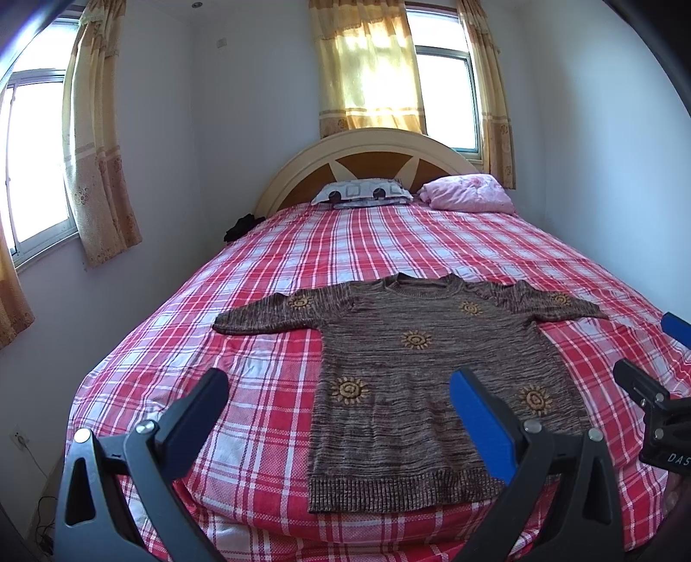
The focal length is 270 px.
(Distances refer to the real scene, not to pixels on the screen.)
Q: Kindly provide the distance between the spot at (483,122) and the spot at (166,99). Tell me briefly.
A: Around 2.35 metres, point to point.
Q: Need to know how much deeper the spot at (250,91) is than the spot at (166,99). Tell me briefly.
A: 0.30 metres behind.
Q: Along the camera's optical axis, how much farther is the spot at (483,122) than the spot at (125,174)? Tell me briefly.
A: 0.40 metres farther.
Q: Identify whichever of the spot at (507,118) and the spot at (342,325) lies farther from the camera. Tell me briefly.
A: It would be the spot at (507,118).
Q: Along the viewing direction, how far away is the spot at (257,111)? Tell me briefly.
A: That's 1.60 metres.
